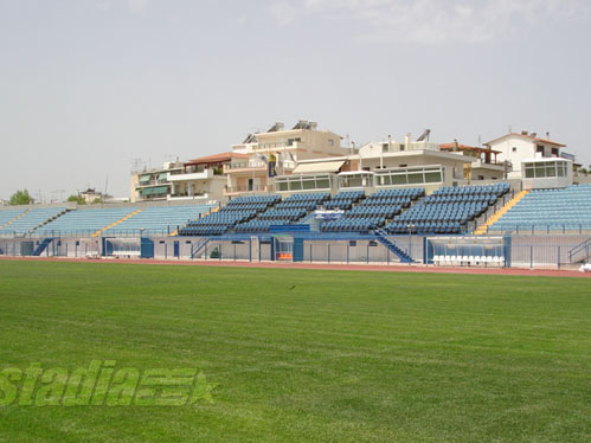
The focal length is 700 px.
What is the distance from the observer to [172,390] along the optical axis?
7.69 metres

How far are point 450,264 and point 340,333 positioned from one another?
3000 centimetres

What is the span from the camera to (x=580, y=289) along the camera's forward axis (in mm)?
21586

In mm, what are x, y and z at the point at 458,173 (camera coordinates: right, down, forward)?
(16002, -4696, 68315)

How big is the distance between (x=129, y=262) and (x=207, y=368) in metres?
39.9

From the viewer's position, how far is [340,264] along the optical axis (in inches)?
1719

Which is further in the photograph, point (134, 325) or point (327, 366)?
point (134, 325)

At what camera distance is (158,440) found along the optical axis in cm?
595

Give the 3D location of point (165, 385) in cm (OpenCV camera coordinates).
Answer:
(-146, 184, 791)

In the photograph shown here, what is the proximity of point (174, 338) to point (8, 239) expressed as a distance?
57704 mm

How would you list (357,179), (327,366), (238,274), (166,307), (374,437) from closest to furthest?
(374,437), (327,366), (166,307), (238,274), (357,179)

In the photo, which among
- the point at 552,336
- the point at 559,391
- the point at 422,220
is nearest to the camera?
the point at 559,391

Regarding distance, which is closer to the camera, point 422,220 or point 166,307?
point 166,307

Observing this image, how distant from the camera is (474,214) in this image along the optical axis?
45477 millimetres

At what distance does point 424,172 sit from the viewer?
55204 mm

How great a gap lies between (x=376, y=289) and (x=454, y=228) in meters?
23.6

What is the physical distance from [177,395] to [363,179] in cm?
5280

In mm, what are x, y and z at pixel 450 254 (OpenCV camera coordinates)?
(9185, 1928, 41318)

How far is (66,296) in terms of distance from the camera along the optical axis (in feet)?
61.0

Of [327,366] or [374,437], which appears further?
[327,366]

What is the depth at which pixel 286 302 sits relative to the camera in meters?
17.2

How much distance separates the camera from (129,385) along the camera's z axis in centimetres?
790

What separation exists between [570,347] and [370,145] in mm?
64821
